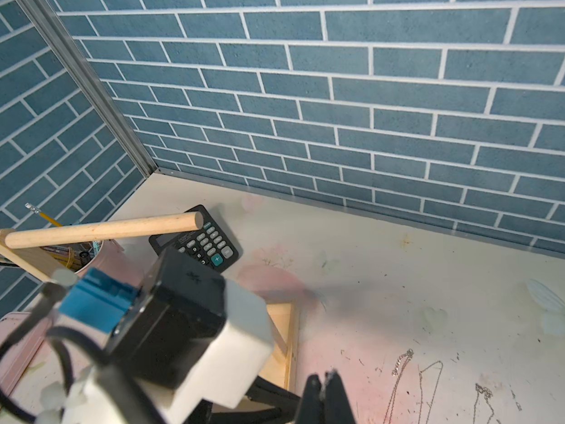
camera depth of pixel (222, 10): 45.8 centimeters
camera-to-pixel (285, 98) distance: 51.6 centimeters
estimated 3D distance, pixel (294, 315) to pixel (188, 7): 46.7 centimeters
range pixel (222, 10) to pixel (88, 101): 44.0 centimeters
